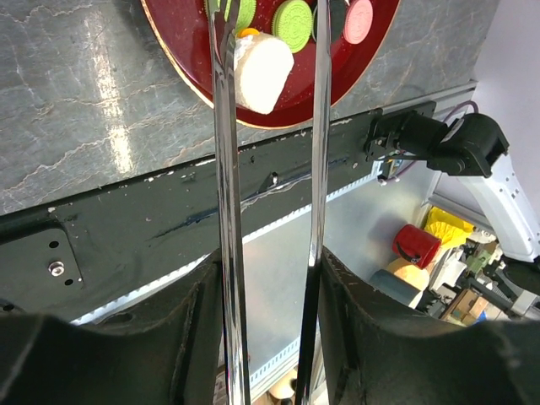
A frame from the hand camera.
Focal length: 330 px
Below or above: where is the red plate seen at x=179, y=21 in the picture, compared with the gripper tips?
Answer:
above
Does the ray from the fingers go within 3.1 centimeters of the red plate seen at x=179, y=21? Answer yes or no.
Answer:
no
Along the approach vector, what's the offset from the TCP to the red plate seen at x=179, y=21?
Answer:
16.9 centimeters
